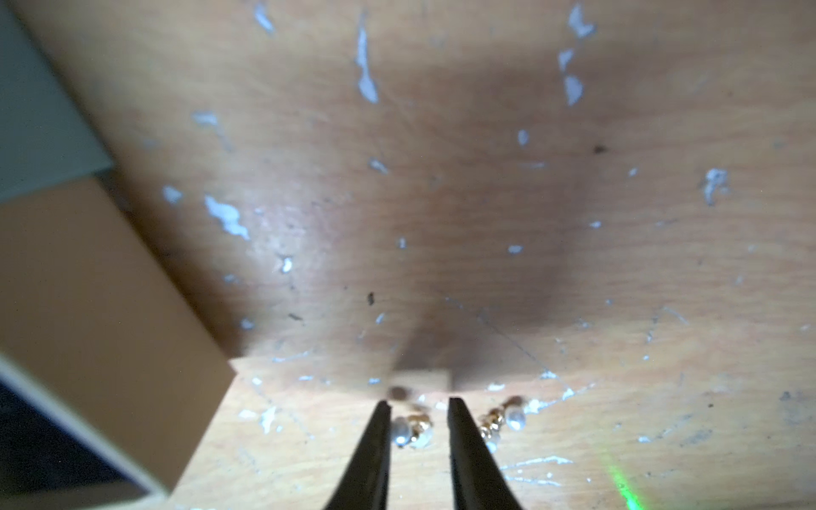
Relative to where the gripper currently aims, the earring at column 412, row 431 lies 0.4 centimetres left and 1.6 centimetres down.
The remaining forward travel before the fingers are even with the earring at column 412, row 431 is 0.6 centimetres.
